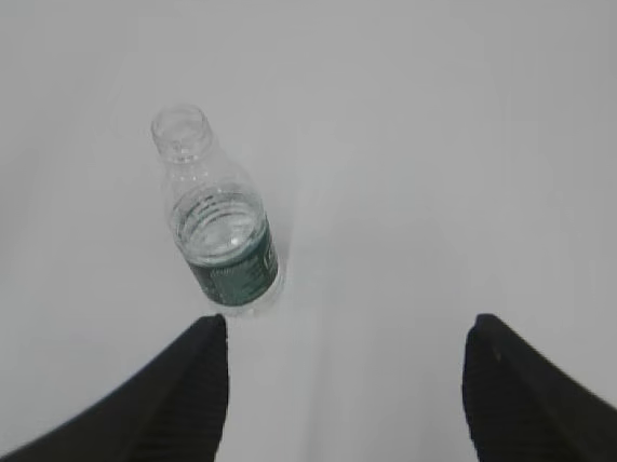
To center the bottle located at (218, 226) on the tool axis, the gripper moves 72 mm to the left and 62 mm down.
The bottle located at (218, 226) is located 216 mm from the end effector's fingertips.
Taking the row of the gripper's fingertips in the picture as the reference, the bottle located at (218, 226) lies above it.
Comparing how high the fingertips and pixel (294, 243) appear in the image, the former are lower.
